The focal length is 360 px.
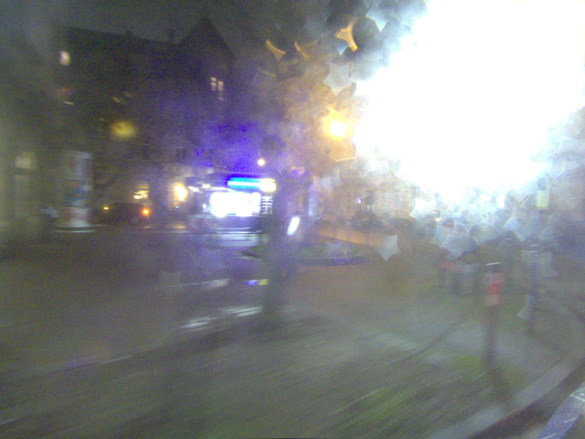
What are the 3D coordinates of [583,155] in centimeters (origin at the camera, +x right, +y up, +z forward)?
(1561, 331, 1950)

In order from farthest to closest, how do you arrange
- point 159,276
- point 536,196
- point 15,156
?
point 536,196 → point 15,156 → point 159,276

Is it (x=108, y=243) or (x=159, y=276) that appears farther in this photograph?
(x=108, y=243)

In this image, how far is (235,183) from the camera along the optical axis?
1887 cm

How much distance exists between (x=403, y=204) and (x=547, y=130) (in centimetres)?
1417

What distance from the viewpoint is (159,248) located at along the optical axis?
11502 millimetres

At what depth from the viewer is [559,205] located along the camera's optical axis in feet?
68.3

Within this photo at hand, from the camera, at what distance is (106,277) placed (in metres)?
6.82

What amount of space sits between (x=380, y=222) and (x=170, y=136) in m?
21.4

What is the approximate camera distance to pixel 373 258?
412 inches

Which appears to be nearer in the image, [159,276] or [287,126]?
[287,126]

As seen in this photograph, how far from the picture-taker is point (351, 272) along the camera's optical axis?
8325 millimetres

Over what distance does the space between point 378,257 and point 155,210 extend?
2865 centimetres

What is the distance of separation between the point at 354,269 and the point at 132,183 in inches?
1204

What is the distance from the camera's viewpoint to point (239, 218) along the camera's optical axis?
753 inches

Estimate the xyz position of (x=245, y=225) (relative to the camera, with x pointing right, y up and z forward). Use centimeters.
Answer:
(-248, -29, 1925)

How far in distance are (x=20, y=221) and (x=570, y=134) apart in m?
25.6

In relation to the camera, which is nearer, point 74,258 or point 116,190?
point 74,258

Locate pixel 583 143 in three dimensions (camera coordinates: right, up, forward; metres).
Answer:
(15.70, 3.96, 19.63)

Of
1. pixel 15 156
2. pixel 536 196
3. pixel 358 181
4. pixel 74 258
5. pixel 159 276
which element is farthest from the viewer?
pixel 358 181

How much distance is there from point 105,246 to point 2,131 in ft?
13.1

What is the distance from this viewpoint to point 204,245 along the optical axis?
1262 cm

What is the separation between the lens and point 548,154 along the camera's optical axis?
2132 centimetres
